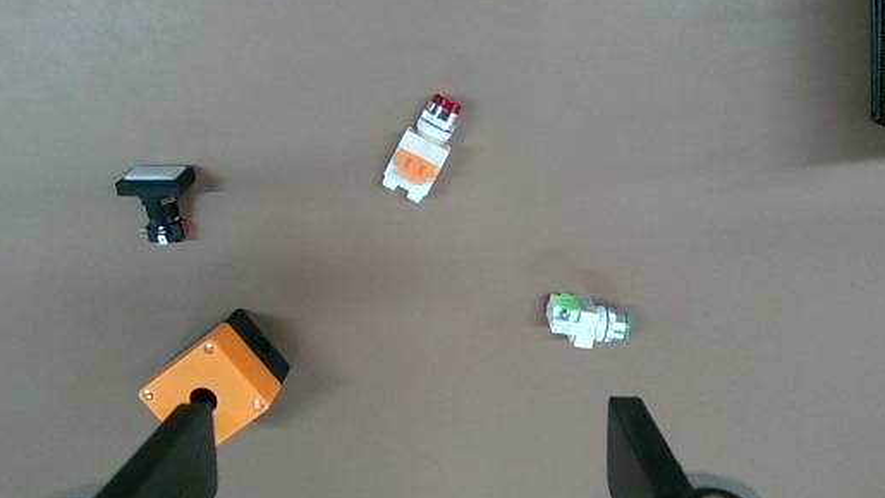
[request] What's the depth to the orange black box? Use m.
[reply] 0.504 metres
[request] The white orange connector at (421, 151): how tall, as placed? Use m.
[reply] 0.025 metres
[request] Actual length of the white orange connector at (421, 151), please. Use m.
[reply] 0.075 metres
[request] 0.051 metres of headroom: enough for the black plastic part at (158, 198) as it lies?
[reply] yes
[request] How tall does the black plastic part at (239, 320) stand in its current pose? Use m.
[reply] 0.021 metres
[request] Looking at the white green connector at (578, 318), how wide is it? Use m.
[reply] 0.036 metres
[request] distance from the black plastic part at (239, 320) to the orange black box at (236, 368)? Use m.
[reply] 0.056 metres
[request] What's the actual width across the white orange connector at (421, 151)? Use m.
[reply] 0.037 metres
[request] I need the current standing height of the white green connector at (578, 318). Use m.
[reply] 0.034 metres
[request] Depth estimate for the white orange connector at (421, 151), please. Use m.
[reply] 0.508 metres
